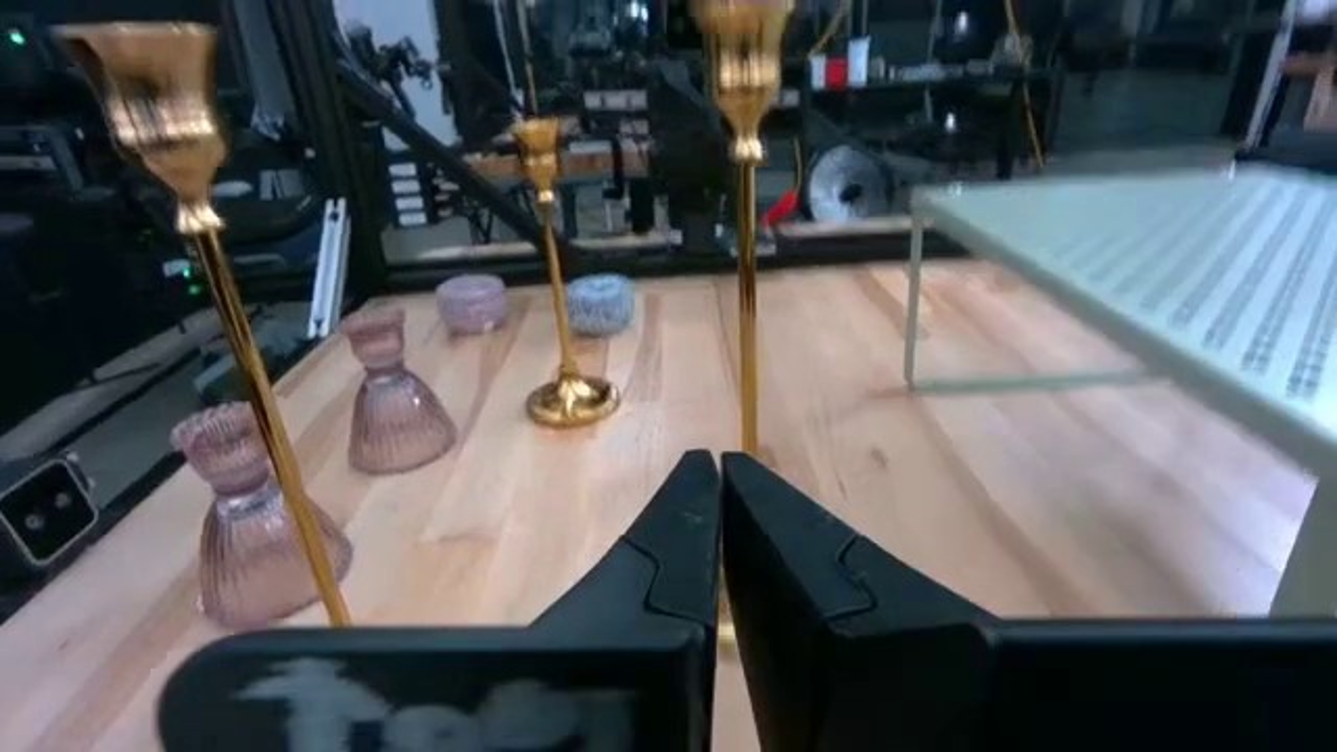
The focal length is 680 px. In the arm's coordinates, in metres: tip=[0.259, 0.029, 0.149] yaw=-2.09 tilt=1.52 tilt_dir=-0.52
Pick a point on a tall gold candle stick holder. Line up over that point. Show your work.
Tall gold candle stick holder: at (147, 61)
Going straight down, the gripper lands: below the image
Offset right in the image: about -0.114 m
Offset up in the image: about 0.067 m
Image right, in the arm's axes = (cos(yaw), sin(yaw)) = (cos(-2.09), sin(-2.09)) = (-0.496, -0.868)
Image up, in the arm's axes = (-sin(yaw), cos(yaw)) = (0.868, -0.496)
Move = offset right * image right + offset up * image up = -0.114 * (-0.496, -0.868) + 0.067 * (0.868, -0.496) = (0.115, 0.066) m
Goal = tip + move = (0.259, 0.029) + (0.115, 0.066) = (0.374, 0.095) m
Length of the move = sqrt(0.115^2 + 0.066^2) = 0.133 m
Lined up before the move (within 0.02 m)? 0.133 >= 0.02, so no
